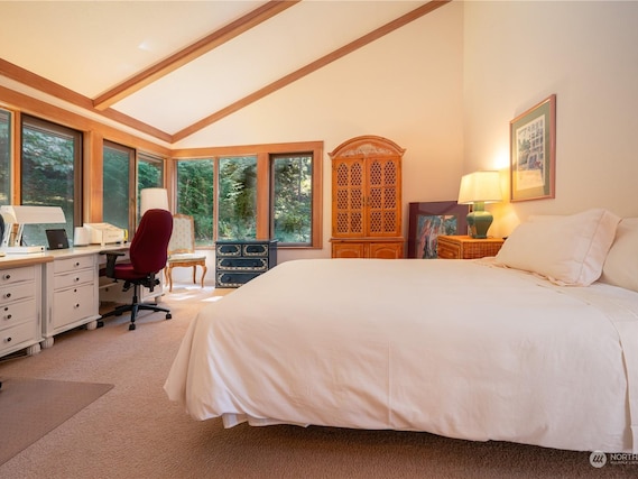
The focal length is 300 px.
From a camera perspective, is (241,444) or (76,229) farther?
(76,229)

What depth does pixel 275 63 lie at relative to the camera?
4.22 m

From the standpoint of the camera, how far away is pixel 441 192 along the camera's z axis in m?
4.34

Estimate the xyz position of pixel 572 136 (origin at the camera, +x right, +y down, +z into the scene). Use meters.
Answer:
(1.76, -0.72, 2.14)

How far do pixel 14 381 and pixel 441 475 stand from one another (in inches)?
97.0

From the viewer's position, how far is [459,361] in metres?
1.04

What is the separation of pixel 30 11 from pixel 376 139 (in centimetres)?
352

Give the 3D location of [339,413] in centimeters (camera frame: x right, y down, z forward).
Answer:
(7, 64, 112)

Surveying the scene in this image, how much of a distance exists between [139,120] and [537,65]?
462 centimetres

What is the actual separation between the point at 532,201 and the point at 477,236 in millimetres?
562

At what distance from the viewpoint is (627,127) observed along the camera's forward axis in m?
1.74

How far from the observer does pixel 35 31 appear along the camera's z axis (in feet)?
8.18

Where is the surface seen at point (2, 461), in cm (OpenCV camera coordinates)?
(-131, 92, 124)

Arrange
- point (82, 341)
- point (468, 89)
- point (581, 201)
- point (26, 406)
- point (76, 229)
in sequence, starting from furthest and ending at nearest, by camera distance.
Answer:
point (468, 89) → point (76, 229) → point (82, 341) → point (581, 201) → point (26, 406)

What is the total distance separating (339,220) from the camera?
4232 mm

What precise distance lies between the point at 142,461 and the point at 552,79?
136 inches

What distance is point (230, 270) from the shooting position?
4533 millimetres

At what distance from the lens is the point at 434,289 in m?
1.39

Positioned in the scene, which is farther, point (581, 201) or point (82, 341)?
point (82, 341)

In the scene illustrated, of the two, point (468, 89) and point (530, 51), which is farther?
point (468, 89)

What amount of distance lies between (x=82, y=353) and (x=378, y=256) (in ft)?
10.6

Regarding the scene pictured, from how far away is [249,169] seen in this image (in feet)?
16.3

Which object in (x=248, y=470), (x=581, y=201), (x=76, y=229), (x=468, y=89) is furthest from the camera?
(x=468, y=89)
